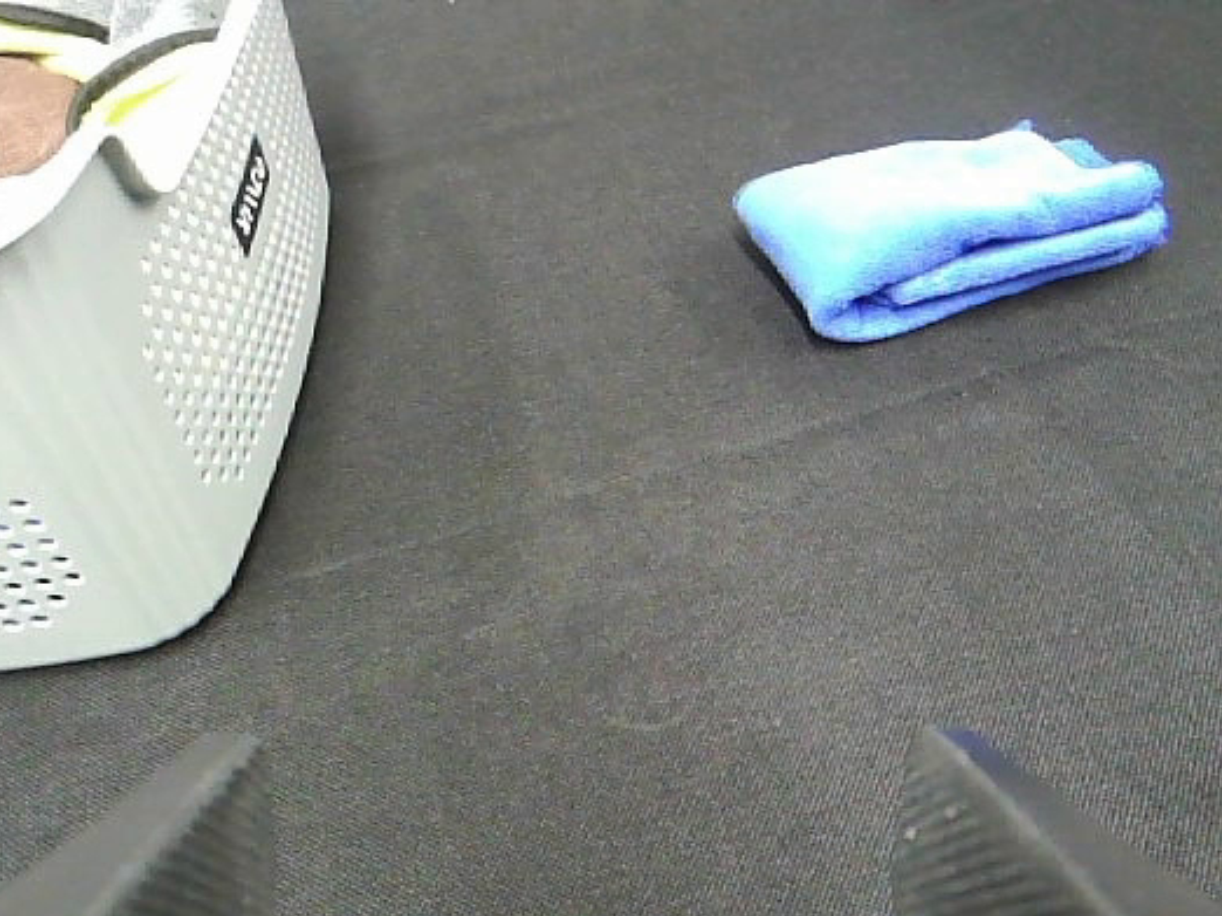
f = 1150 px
Give the true size of the towel at pixel [902, 235] along its longest axis.
Answer: 16.5 cm
